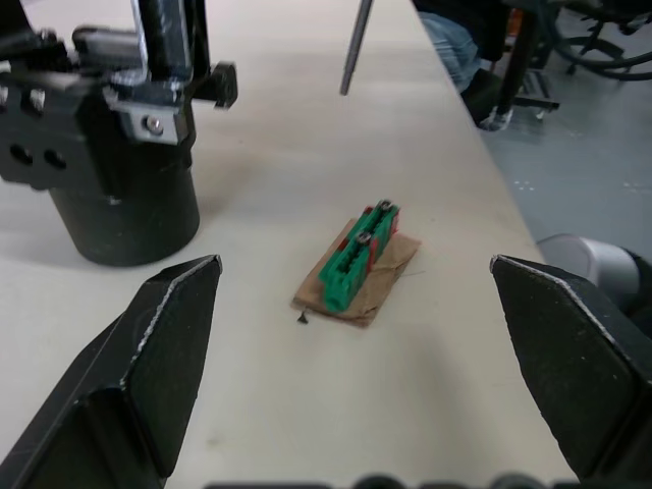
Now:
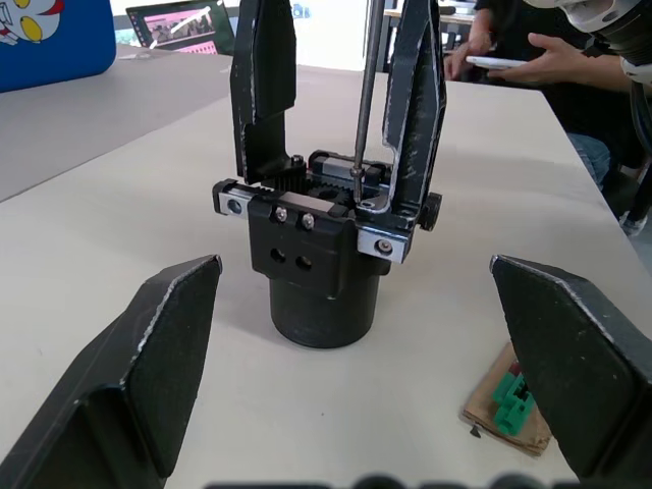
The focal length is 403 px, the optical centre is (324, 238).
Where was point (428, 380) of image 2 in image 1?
[256, 276]
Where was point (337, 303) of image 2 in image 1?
[128, 207]
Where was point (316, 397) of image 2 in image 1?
hidden
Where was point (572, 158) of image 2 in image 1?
[423, 43]
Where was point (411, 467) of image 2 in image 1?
[230, 366]
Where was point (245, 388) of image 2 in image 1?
[33, 326]
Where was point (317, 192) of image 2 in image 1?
[76, 73]
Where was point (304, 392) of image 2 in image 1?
[109, 316]
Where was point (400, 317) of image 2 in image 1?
[230, 218]
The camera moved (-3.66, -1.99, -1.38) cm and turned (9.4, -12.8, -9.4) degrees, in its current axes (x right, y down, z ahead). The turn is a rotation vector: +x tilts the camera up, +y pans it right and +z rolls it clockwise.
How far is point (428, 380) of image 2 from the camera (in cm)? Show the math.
In image 1: (256, 276)
Lens distortion: small
Without the rotation = (256, 276) rotated by (-9.4, 12.8, 9.4) degrees = (335, 339)
Shift in x = 335 - 428 = -93 px
Pixels from centre = 335 - 324 = 11 px
Depth = (focal length · move right - pixels from centre · move ahead) / shift = (403 · (-3.66) - 11 · (-1.38)) / (-93) = (-1474.98 - (-15.18)) / (-93) = -1459.8 / (-93) = 15.7 cm
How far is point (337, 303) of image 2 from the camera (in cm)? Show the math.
In image 1: (128, 207)
Lens distortion: small
Without the rotation = (128, 207) rotated by (-9.4, 12.8, 9.4) degrees = (232, 251)
Shift in x = 232 - 337 = -105 px
Pixels from centre = 232 - 324 = -92 px
Depth = (focal length · move right - pixels from centre · move ahead) / shift = (403 · (-3.66) - (-92) · (-1.38)) / (-105) = (-1474.98 - 126.96) / (-105) = -1601.94 / (-105) = 15.3 cm
